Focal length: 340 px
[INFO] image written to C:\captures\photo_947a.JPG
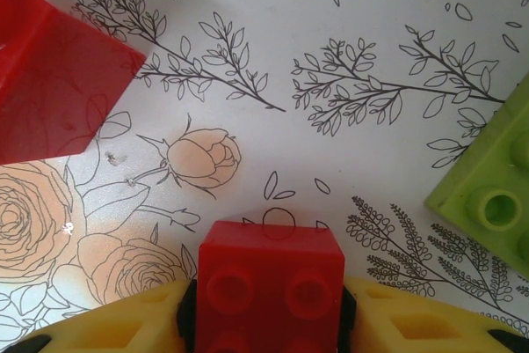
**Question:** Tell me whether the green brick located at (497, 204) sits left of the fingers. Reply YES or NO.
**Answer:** NO

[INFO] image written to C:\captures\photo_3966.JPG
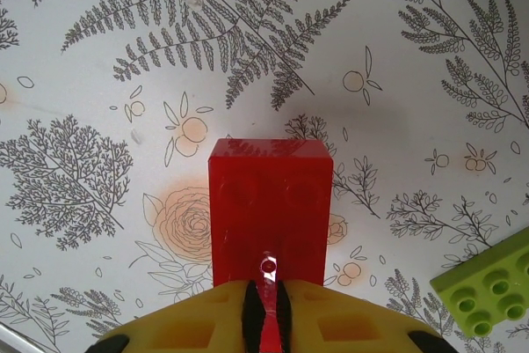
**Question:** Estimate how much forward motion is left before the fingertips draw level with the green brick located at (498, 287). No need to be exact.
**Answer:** The approach depth from the fingertips to the green brick located at (498, 287) is about 44 mm.

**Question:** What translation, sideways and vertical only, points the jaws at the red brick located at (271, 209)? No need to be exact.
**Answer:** To face the red brick located at (271, 209) head-on, the hand should translate 1 mm right and 21 mm up.

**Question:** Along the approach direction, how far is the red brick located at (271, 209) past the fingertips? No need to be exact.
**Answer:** Ignoring sideways offset, the red brick located at (271, 209) is ahead of the fingertips along the gripper's axis by 10 mm.

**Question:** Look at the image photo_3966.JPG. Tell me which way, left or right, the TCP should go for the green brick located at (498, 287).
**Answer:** Measured against the claw, the green brick located at (498, 287) lies right.

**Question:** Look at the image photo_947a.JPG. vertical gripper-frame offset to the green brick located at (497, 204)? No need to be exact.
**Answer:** Viewed through the wrist-mounted camera, the green brick located at (497, 204) is displaced vertically from the gripper's boresight by 30 mm up.

